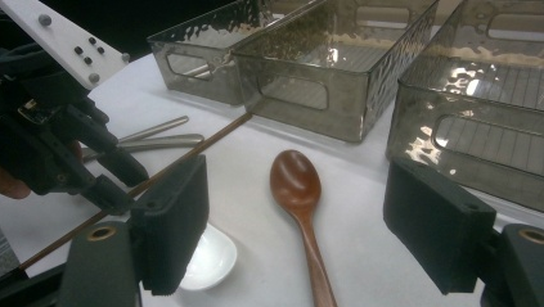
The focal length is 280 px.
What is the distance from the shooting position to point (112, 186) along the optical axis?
22.2cm

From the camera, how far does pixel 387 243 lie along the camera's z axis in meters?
0.195

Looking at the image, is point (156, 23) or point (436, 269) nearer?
point (436, 269)

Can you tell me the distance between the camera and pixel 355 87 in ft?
0.785

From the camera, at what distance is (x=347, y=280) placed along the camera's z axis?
17.9 centimetres

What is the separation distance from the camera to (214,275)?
0.187 meters

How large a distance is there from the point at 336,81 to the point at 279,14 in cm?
36.2

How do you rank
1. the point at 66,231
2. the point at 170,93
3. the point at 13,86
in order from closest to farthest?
the point at 13,86, the point at 66,231, the point at 170,93

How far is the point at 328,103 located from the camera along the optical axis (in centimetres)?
26.5

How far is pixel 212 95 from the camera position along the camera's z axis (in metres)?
0.376

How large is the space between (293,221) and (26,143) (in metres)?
0.187

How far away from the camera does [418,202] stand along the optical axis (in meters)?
0.082

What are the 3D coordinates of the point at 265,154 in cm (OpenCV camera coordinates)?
(-0.7, 0.1, 28.5)

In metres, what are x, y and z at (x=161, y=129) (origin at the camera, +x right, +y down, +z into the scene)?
(-0.136, -0.030, 0.342)

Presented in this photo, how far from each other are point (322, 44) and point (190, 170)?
1.477 ft

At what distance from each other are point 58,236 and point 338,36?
1.550 ft

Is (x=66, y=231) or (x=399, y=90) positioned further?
(x=66, y=231)

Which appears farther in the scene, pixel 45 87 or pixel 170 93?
pixel 170 93

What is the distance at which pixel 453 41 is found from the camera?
36.4cm

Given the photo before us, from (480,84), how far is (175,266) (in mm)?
399

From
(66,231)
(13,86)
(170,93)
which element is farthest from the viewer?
(170,93)

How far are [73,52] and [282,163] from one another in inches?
6.42

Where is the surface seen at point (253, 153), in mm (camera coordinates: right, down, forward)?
(-19, 0, 288)
